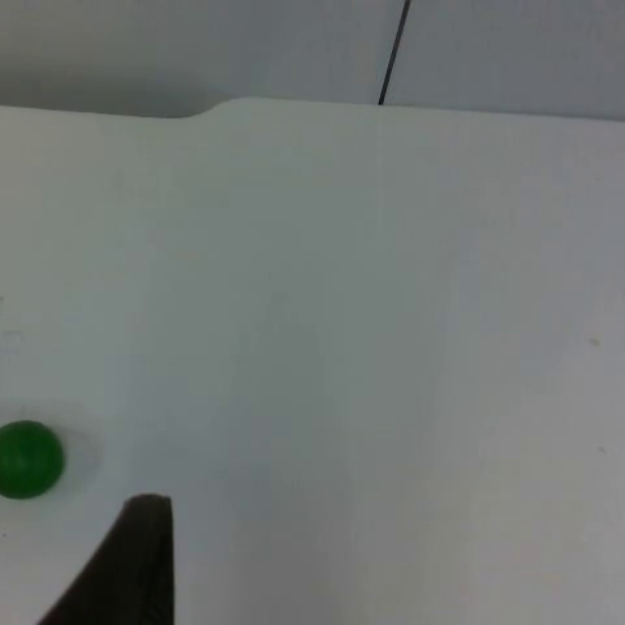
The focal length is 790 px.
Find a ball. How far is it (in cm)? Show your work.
Pixel: (22, 458)
Edge pixels: (23, 419), (23, 499)
Size in pixels = 499 - 419 = 80 px
Real size ~ 4.4 cm
Depth = focal length * real size / size in pixels = 790 * 4.4 / 80 = 43.5 cm
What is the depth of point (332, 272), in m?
0.546
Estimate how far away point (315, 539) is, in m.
0.448
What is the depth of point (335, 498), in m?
0.461
